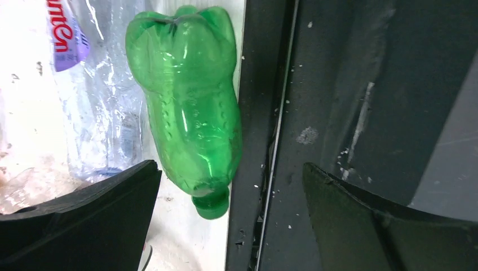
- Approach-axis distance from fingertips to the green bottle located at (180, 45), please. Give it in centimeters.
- Around 2.4 cm.
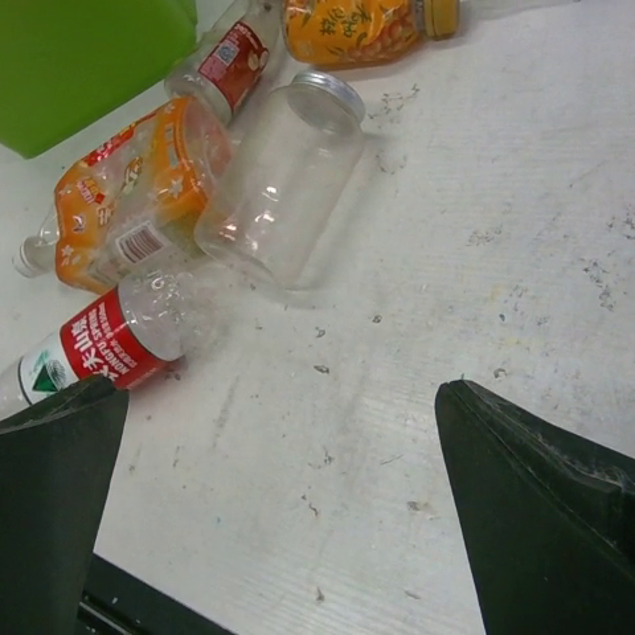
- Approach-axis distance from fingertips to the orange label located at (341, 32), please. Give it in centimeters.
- Around 31.5 cm.
